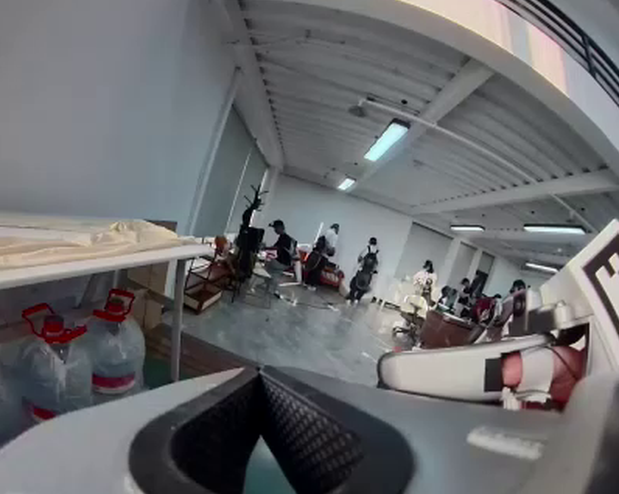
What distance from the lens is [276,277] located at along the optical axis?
12.412ft

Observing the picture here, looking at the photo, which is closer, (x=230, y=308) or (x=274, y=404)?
(x=274, y=404)

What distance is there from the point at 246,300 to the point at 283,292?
1.081 m

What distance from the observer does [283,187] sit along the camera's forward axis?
481.8cm

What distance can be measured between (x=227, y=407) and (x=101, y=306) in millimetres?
952

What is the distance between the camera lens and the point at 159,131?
1287 millimetres

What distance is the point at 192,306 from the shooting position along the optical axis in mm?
2415

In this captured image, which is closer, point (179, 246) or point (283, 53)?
point (179, 246)

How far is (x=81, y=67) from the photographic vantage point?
0.568m

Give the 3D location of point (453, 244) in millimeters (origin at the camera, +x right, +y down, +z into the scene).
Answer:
(3375, -72, 5347)

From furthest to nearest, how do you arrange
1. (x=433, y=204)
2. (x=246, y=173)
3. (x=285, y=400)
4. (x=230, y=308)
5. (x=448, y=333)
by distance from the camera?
(x=433, y=204)
(x=246, y=173)
(x=448, y=333)
(x=230, y=308)
(x=285, y=400)

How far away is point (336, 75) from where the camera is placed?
2173 mm

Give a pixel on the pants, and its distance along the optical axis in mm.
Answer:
[52, 244], 352 mm

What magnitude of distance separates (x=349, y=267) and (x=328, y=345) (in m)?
2.372

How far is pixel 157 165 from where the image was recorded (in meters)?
1.389

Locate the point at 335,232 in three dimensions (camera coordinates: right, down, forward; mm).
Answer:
(532, -304, 4930)

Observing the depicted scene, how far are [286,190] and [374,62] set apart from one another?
3.202 m

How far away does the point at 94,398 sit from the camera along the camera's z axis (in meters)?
0.549
